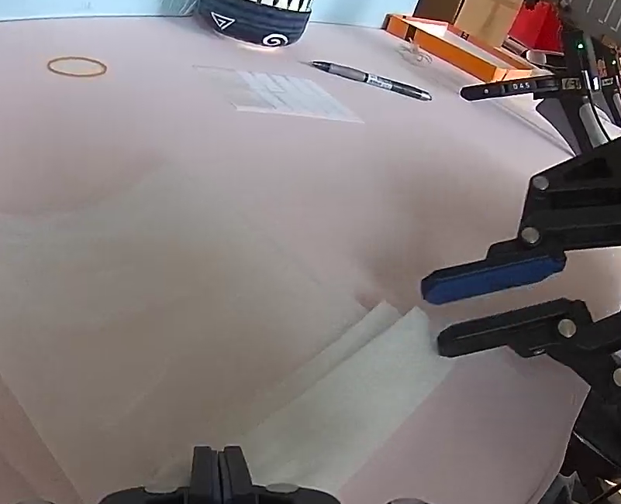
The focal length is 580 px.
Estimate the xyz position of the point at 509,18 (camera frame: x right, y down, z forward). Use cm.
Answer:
(56.2, -64.2, 144.1)

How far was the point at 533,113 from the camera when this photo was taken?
0.825 m

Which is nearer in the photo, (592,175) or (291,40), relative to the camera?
(592,175)

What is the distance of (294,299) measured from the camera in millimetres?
253

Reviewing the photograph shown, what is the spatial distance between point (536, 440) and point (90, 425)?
192 mm

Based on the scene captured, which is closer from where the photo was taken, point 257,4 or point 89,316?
point 89,316

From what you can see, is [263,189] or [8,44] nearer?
[263,189]

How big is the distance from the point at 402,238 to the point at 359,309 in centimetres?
8.5

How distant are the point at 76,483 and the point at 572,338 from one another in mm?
178

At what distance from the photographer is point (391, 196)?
37.6 centimetres

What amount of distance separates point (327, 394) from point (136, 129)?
0.675ft

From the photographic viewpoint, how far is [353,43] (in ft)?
2.436

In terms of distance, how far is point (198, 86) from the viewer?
0.424m

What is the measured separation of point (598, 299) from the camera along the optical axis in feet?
1.301

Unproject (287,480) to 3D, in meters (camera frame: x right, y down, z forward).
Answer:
(-0.006, 0.073, 0.177)

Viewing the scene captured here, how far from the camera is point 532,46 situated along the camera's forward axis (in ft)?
5.436

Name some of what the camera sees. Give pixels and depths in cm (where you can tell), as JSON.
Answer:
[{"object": "thicker strip", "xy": [343, 382], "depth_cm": 22.2}, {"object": "white translucent shopping bag", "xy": [143, 320], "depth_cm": 20.8}, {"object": "rubber band", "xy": [77, 66]}, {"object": "pen", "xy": [366, 78], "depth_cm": 58.7}, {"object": "paper sheet", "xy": [281, 94], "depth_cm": 46.7}]

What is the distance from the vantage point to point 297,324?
24.0 cm
